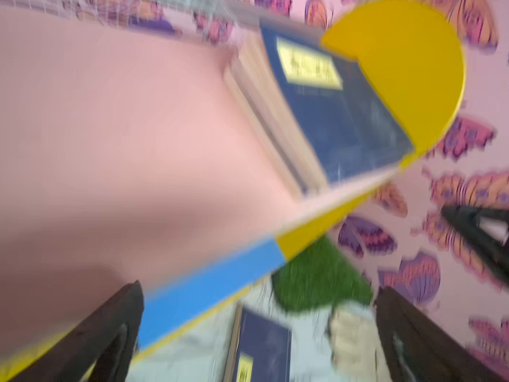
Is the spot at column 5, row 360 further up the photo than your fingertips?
no
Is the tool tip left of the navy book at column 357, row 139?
yes
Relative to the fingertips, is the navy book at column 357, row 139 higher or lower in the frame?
higher
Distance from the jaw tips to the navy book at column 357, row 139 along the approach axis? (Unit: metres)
0.131 metres
